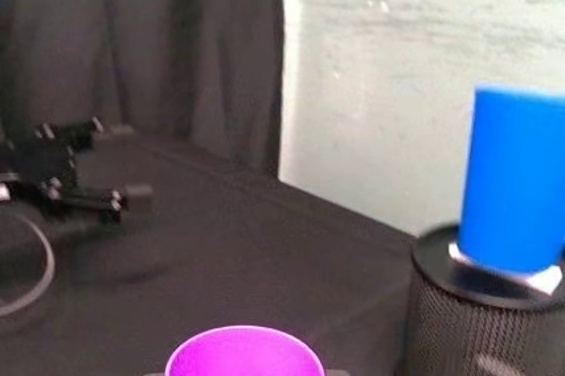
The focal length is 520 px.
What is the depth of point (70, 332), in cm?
38.6
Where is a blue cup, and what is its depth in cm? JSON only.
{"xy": [541, 146], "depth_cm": 22.1}
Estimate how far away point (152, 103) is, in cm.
90.2
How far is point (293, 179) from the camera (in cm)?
105.7
